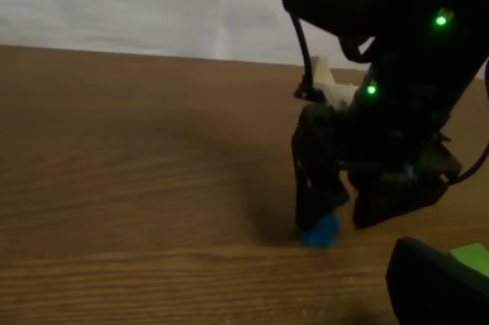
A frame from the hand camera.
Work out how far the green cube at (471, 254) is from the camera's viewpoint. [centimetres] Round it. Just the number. 37
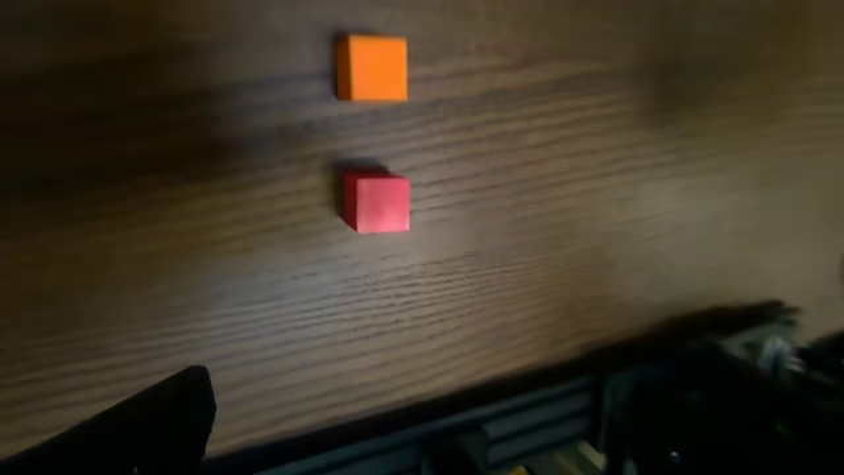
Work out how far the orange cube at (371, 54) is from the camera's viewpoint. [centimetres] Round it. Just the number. 18
